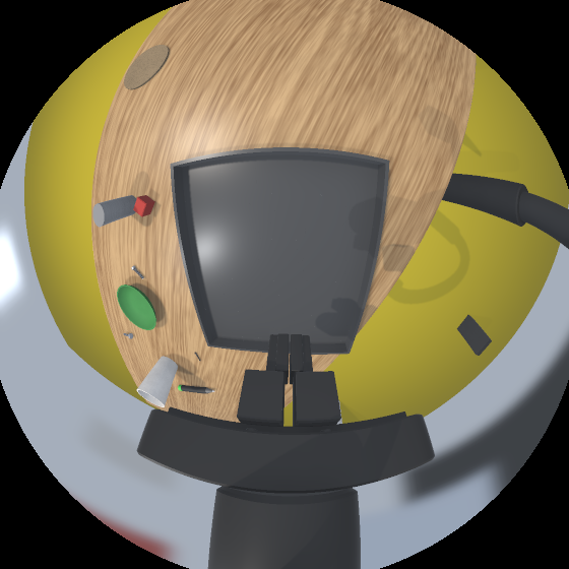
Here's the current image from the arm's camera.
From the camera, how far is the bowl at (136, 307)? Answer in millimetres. 291
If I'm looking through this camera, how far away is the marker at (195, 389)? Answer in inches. 16.3
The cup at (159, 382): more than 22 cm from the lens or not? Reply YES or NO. YES
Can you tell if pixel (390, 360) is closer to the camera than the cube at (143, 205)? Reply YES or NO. NO
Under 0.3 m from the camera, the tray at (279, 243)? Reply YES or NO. YES
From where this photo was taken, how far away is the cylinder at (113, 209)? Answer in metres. 0.153
